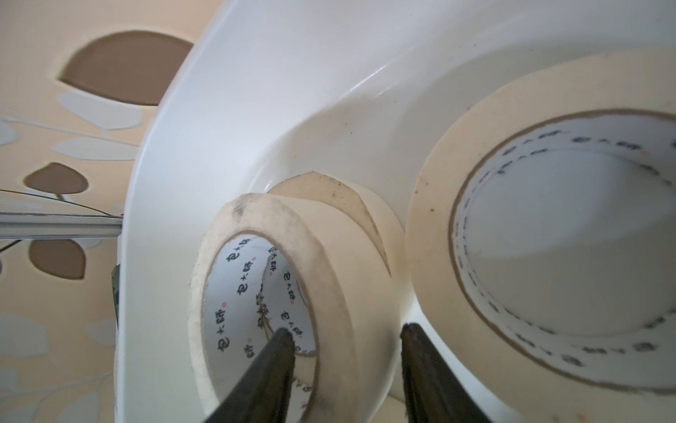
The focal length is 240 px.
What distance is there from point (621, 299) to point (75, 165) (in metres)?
0.472

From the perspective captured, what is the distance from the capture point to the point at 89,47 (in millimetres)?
159

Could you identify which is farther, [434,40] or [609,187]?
[434,40]

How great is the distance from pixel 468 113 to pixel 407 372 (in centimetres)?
9.7

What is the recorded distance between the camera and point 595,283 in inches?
3.69

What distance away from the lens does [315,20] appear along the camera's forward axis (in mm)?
120

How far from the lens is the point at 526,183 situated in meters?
0.109

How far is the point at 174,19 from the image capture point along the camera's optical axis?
0.505 feet

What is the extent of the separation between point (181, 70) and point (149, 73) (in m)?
0.084

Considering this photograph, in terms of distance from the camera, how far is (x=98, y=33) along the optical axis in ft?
0.501

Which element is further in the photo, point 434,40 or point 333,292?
point 434,40

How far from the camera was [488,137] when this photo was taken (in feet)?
0.304

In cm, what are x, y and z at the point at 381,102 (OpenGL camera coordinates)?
(2.6, 6.2, -14.9)

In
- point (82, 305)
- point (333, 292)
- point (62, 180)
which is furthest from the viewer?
point (82, 305)

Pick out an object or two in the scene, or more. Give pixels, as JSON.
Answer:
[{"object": "top roll", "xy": [329, 257]}]

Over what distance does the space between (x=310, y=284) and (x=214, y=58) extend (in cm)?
12.4

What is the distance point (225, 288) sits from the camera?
12.2 centimetres

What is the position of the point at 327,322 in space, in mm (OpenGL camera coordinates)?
(-4, -36, -79)
